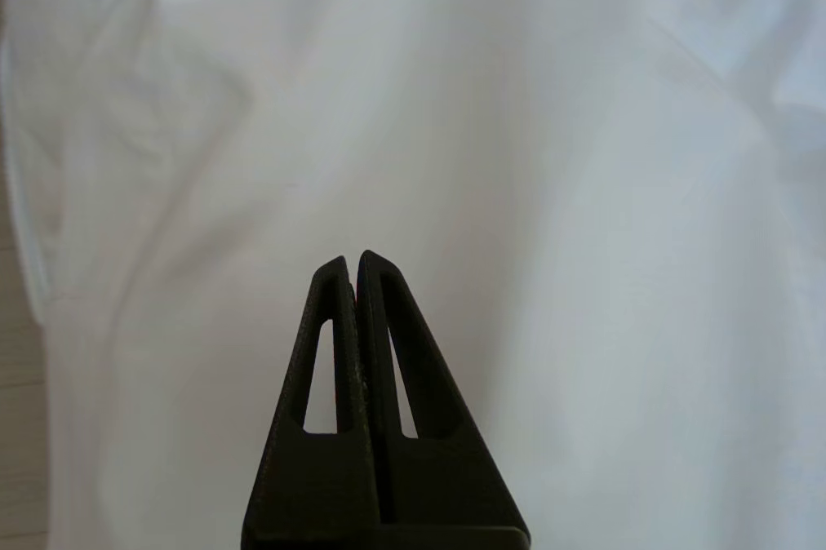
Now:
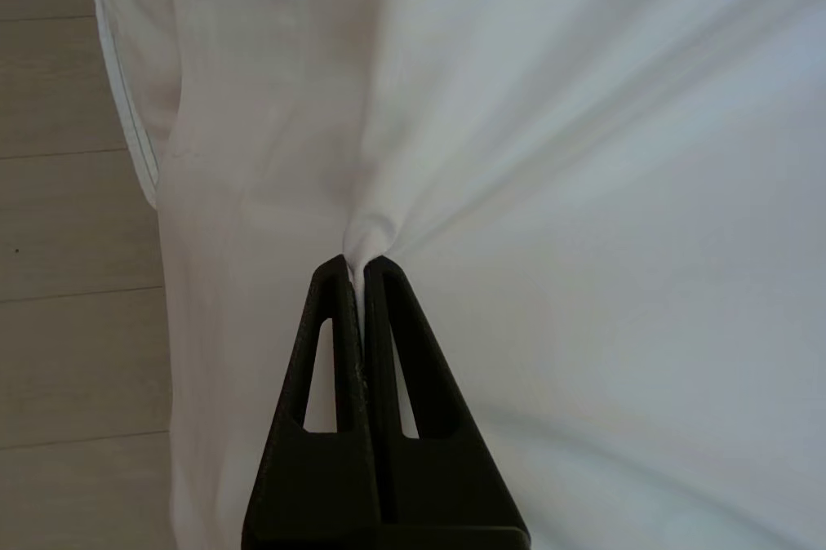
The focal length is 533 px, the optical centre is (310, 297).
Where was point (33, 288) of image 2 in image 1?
[4, 375]
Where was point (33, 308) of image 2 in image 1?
[2, 394]
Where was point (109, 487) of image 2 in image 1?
out of view
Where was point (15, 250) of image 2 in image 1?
out of view
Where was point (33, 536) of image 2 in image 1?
out of view
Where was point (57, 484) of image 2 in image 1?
out of view
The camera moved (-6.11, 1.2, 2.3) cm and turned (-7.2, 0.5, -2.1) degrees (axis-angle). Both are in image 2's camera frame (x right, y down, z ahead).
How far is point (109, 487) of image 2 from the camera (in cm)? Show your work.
In image 1: out of view, so can't triangulate
Depth ≈ 71.4 cm
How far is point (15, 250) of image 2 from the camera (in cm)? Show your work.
In image 1: out of view, so can't triangulate
Depth ≈ 71.2 cm
